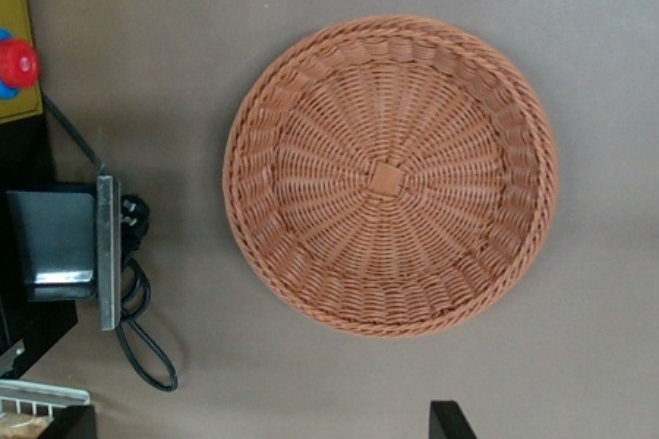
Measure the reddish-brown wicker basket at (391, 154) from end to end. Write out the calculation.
Real size ≈ 28.8 cm
Endpoints: (224, 176), (555, 176)
Size in the image = 555 - 224 = 331 px
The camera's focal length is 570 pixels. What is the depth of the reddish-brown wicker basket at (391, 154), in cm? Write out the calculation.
Distance from the camera = focal length * real size / size in the image = 570 * 28.8 / 331 = 49.6 cm
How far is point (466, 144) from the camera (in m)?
0.521
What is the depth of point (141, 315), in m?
0.623
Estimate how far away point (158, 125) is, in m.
0.553
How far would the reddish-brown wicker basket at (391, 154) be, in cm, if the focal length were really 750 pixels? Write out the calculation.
Distance from the camera = focal length * real size / size in the image = 750 * 28.8 / 331 = 65.3 cm
